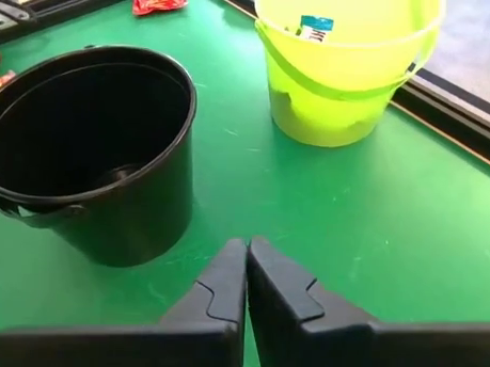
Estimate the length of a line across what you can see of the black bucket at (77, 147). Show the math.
Actual size ≈ 14.9 cm
Edges: (75, 246), (84, 49)
Size in the image = √((84 − 75)² + (246 − 49)²) = 197 px
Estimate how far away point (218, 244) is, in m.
0.28
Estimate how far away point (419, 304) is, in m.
0.24
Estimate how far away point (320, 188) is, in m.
0.31
